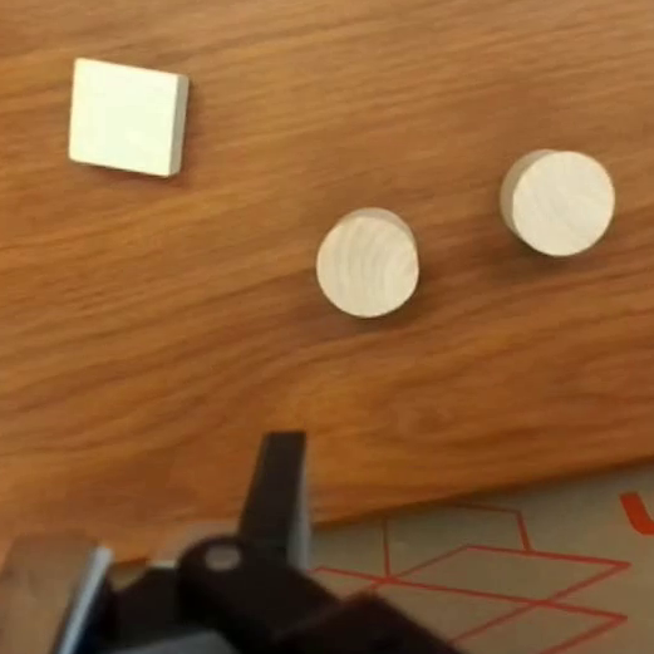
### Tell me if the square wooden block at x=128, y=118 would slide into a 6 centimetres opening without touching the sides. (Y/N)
Y

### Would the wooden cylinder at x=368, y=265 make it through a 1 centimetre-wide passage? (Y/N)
N

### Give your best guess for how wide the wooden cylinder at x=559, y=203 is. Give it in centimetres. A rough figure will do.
The wooden cylinder at x=559, y=203: about 3 centimetres.

